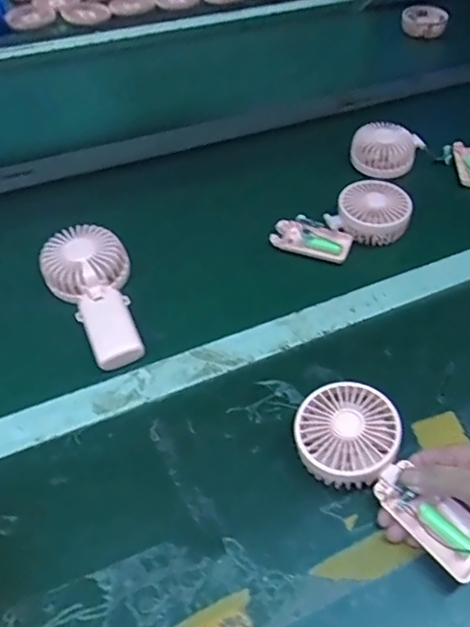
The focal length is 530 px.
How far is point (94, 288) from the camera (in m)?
0.53
